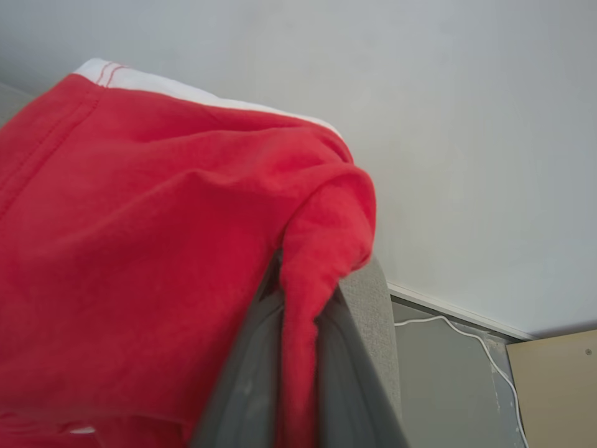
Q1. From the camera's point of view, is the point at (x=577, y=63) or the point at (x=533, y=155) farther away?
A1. That's the point at (x=533, y=155).

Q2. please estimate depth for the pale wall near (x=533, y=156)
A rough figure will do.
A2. It's roughly 337 mm from the lens.

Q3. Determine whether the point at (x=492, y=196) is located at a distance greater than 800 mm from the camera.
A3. No

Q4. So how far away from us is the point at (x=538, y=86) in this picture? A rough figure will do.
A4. Close to 280 mm.

